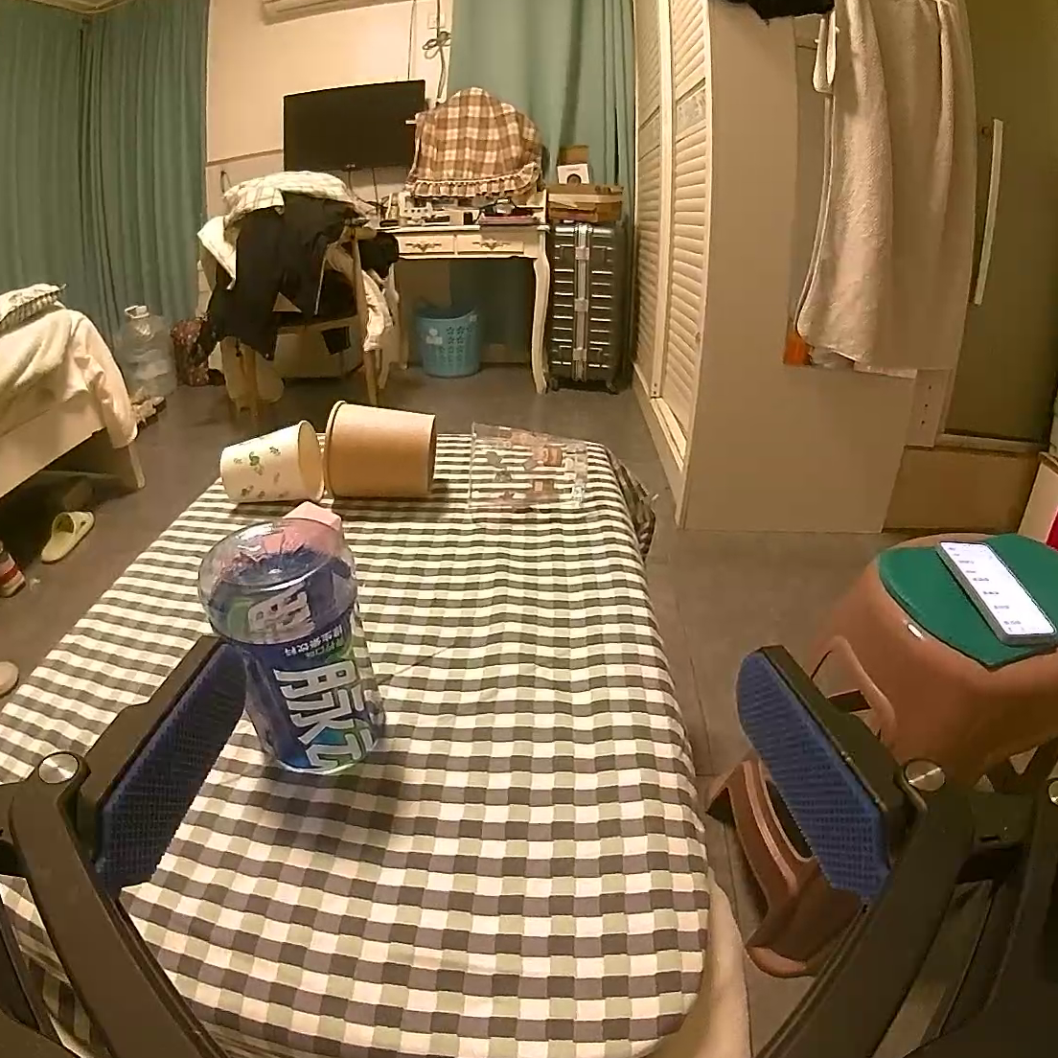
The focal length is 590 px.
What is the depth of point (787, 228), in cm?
111.2
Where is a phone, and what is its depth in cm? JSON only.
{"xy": [971, 559], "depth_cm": 45.0}
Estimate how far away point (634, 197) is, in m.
2.473
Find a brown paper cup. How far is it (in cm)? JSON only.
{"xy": [379, 450], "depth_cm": 48.4}
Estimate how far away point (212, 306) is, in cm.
191.3
